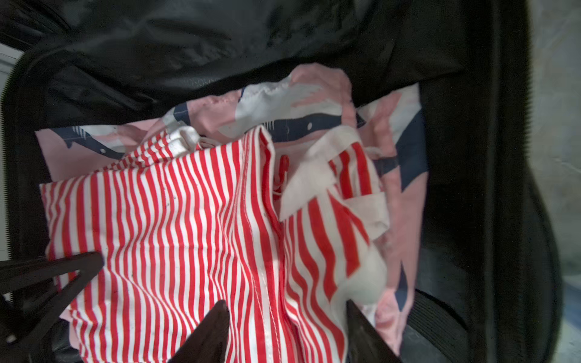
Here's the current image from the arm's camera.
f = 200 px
What is the projected distance from the fingertips to the fabric @ (299,106) along the approach direction? ~8.2 cm.
How far does the arm still need to advance before the fingertips are even with the striped garment @ (192,232)? ~7.9 cm.
hand lined up w/ the striped garment @ (192,232) to within 2.9 cm? No.
Is the fabric @ (299,106) higher or lower than the gripper's aim point in the wrist camera, and by what distance? Up: 7.5 cm.
In which direction and by how much should the end effector translate sideways to align with the fabric @ (299,106)? Right: 1.4 cm.
